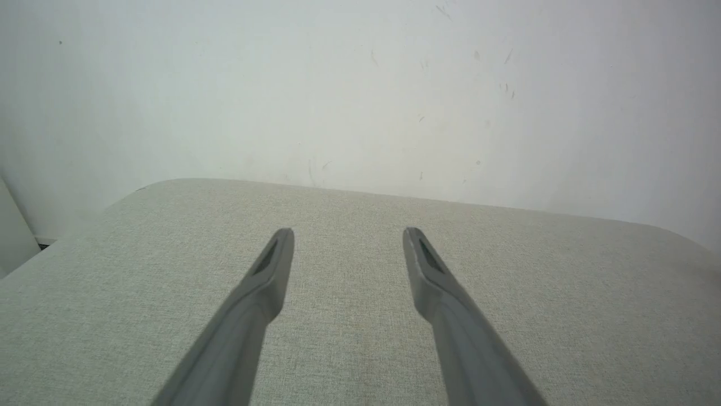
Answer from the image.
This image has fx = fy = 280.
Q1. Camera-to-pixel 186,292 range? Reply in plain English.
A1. Pixel 186,292 sits about 26.0 centimetres away.

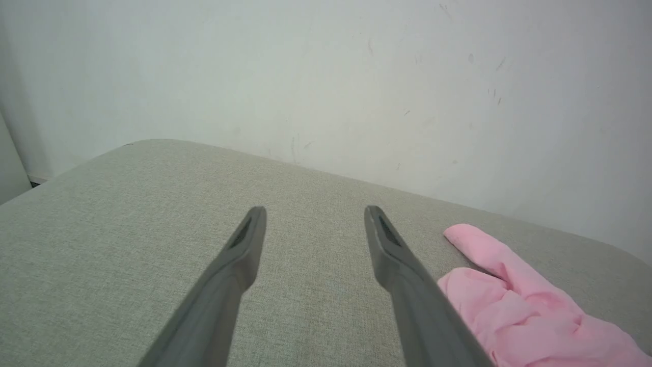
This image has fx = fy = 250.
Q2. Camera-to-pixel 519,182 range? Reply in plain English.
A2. Pixel 519,182 sits about 61.0 centimetres away.

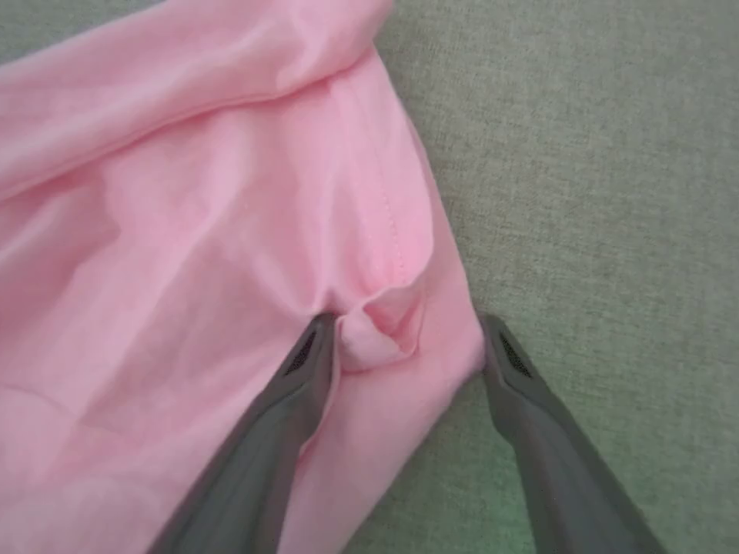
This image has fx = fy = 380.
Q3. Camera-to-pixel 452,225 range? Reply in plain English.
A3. Pixel 452,225 sits about 10.9 centimetres away.

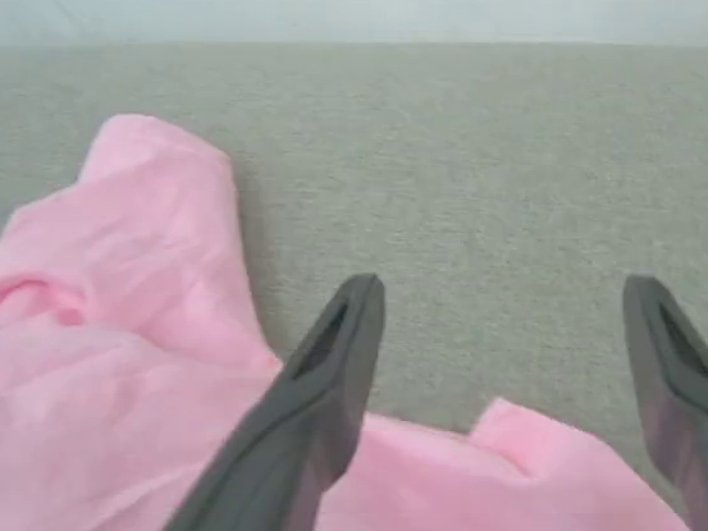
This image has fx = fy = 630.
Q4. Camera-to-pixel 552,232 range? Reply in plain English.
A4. Pixel 552,232 sits about 26.5 centimetres away.

